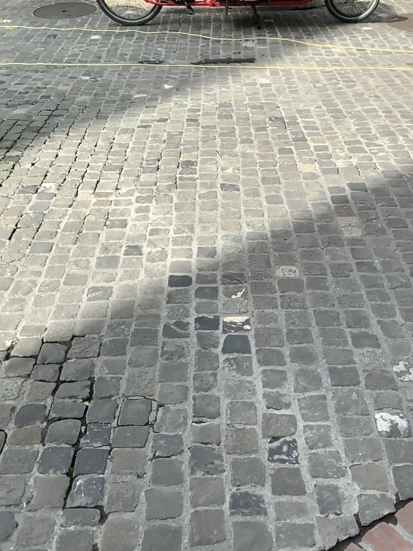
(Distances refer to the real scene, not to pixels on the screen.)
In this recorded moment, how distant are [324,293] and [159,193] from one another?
1.14 meters

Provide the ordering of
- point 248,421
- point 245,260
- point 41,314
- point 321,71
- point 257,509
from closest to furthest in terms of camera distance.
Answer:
point 257,509 → point 248,421 → point 41,314 → point 245,260 → point 321,71

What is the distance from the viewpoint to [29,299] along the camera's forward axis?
2483mm

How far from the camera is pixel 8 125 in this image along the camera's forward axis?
4.11 meters

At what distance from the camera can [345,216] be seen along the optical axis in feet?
9.58

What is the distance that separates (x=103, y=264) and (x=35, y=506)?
1.19 meters

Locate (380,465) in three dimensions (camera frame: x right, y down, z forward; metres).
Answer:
(0.49, 0.53, 1.75)

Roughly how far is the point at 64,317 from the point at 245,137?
186 cm

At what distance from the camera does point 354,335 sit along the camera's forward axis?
2219 mm

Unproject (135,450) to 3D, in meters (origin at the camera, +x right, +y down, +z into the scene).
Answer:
(-0.20, 0.50, 1.83)

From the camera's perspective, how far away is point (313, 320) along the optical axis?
2.29 m

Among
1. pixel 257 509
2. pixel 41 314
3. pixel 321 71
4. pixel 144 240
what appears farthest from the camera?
pixel 321 71

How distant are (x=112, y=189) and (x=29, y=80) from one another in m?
2.22

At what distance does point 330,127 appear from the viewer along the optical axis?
385 centimetres

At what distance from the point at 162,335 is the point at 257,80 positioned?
3.02 m

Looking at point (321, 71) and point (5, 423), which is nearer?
point (5, 423)

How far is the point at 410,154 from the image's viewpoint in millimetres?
3473

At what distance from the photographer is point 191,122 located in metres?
4.00

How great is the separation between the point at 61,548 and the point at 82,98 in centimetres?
358

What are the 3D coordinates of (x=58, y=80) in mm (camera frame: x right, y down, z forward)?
(-1151, -1521, 4936)

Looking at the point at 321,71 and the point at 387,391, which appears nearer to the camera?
the point at 387,391

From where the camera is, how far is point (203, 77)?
191 inches

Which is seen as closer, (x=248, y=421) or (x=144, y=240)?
(x=248, y=421)
